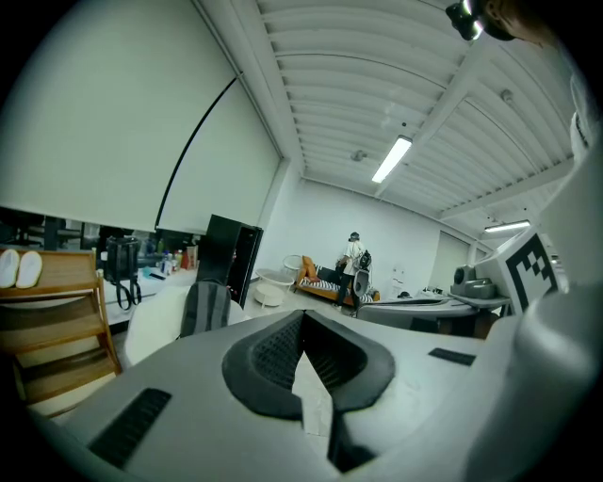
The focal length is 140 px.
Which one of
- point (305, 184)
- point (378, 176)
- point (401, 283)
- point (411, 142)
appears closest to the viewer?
point (411, 142)

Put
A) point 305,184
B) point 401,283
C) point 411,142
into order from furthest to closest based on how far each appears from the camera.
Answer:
point 305,184 → point 401,283 → point 411,142

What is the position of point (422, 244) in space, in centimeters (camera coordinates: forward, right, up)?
(294.5, 303.6, -11.8)

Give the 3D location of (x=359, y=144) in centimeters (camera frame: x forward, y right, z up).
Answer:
(202.7, 96.5, 160.3)

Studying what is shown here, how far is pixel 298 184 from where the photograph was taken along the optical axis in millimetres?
3534

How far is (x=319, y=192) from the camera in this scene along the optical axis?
11.371ft

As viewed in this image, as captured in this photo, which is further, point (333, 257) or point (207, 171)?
point (333, 257)

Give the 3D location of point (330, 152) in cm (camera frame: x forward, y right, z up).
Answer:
(251.6, 55.7, 171.3)

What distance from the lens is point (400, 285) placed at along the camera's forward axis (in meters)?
2.761

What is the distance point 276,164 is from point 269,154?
34.2cm

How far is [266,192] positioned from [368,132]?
200.2cm

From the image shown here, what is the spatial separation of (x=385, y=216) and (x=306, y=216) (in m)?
1.959

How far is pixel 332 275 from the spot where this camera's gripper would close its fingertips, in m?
3.227

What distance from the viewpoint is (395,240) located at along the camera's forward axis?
3065mm

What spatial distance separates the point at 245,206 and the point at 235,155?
77.5cm

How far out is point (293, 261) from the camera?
10.845 ft

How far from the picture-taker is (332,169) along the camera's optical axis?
3129 mm

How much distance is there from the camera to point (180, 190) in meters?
1.000

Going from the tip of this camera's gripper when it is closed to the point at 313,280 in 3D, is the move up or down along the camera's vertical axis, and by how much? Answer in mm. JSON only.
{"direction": "down", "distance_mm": 756}

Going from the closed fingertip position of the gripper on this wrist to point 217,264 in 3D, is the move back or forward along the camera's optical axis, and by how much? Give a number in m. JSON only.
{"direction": "forward", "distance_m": 1.049}

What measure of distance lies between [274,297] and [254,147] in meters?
2.171

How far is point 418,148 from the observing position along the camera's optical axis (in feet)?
4.501

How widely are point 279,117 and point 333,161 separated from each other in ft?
4.906

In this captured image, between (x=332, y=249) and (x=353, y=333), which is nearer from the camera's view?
(x=353, y=333)

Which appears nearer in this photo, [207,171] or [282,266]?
[207,171]

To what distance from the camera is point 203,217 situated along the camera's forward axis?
53.99 inches

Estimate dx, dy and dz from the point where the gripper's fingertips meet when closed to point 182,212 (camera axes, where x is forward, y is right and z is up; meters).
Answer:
(0.977, -1.128, 0.310)
